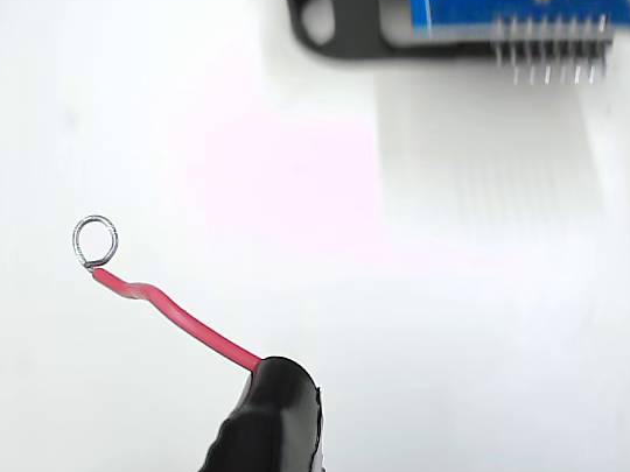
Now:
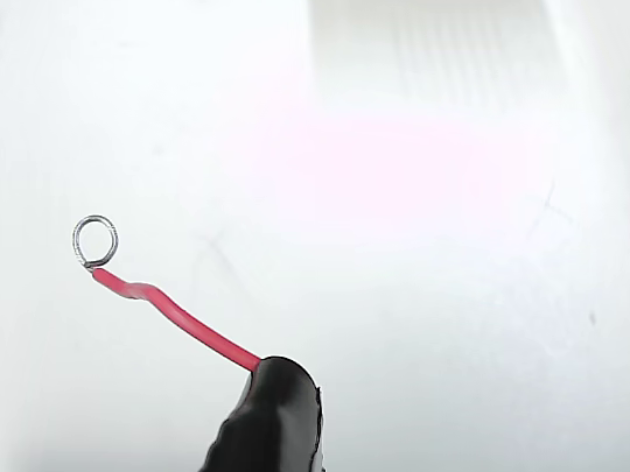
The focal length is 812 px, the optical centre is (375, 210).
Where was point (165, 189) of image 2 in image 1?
[232, 301]
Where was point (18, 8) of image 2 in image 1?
[85, 109]
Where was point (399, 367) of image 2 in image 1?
[439, 469]
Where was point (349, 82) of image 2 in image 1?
[402, 209]
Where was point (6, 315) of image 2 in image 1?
[80, 405]
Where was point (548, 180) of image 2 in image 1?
[577, 306]
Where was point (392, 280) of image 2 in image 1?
[436, 393]
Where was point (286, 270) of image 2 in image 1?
[342, 382]
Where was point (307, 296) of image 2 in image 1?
[360, 405]
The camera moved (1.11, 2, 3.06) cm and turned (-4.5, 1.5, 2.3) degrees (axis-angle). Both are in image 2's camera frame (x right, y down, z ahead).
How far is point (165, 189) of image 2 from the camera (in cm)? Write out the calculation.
Same point in image 1: (232, 301)
Lens distortion: too large to triangulate
Estimated depth ≈ 26.4 cm
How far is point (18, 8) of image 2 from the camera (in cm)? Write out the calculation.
Same point in image 1: (85, 109)
Lens distortion: too large to triangulate
Estimated depth ≈ 30.2 cm
